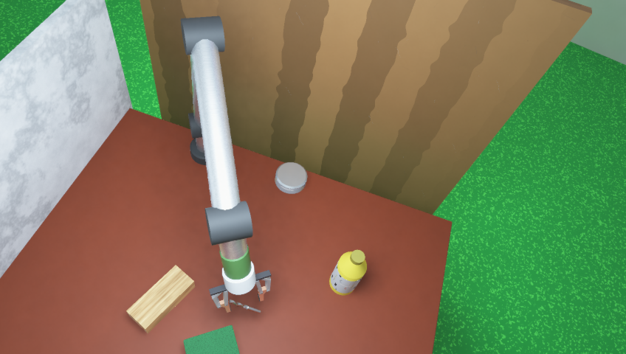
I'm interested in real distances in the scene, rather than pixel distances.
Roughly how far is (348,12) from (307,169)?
63.9 centimetres

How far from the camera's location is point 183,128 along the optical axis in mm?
1280

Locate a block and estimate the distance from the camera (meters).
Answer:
(161, 299), 0.981 meters

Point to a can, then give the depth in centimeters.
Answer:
[291,178], 120.5 centimeters

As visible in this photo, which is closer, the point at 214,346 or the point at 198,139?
the point at 214,346

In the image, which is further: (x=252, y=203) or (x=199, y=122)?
(x=252, y=203)

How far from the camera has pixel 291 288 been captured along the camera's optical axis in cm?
107.8

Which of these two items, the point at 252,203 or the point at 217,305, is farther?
the point at 252,203

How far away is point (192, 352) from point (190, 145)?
53.3cm

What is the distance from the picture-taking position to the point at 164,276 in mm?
1008

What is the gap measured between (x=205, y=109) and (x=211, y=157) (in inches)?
3.43

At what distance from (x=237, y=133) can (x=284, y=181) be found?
396 millimetres

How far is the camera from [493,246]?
1992mm

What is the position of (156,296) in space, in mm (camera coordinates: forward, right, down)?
(983, -338, 258)

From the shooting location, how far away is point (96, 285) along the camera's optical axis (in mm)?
1011

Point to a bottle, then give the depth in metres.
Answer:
(348, 272), 0.991 metres

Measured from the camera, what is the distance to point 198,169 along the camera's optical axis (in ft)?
3.99

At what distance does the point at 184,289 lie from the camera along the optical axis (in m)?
1.00

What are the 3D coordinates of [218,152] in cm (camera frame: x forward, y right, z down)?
(78.2, -16.2, -4.3)

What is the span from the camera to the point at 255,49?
1198 millimetres
